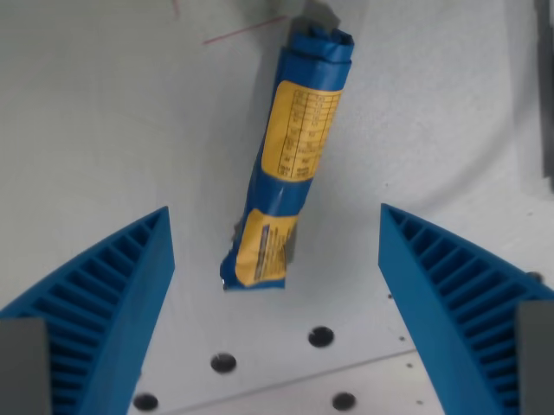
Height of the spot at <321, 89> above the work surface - 3.6 centimeters
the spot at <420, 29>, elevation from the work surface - 0.0 centimeters
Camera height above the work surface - 28.7 centimeters
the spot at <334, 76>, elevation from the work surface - 3.4 centimeters
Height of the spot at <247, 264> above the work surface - 3.0 centimeters
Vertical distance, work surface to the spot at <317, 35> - 2.6 centimeters
